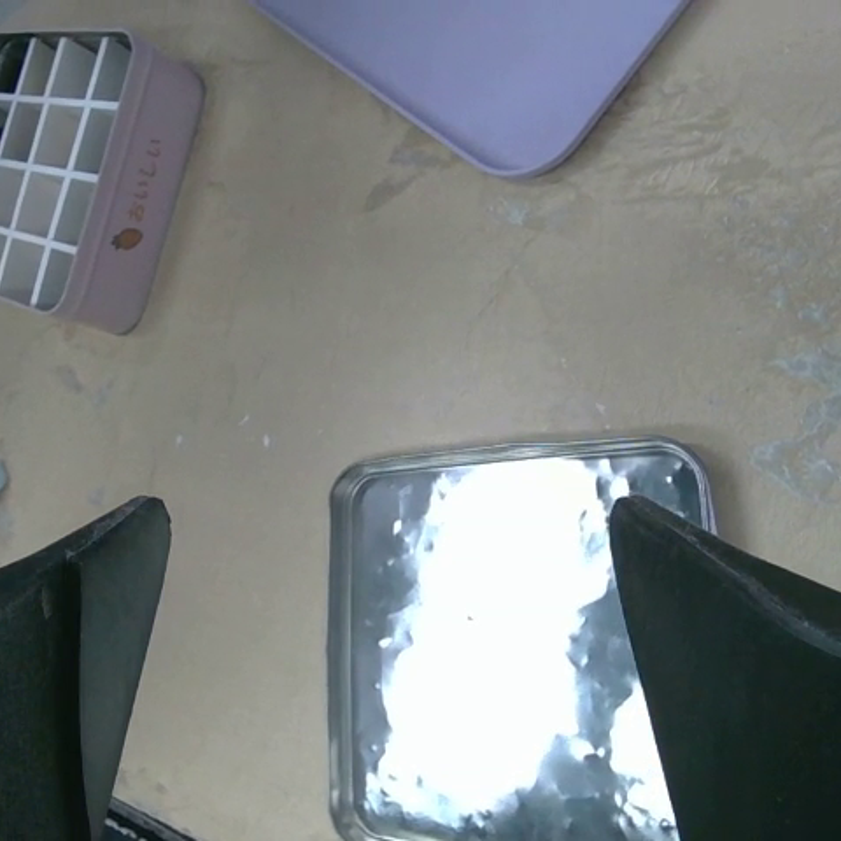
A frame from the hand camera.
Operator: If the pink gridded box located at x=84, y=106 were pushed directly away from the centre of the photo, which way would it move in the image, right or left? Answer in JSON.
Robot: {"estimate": "left"}
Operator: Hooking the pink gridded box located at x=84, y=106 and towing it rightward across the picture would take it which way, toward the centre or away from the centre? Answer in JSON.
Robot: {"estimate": "toward the centre"}
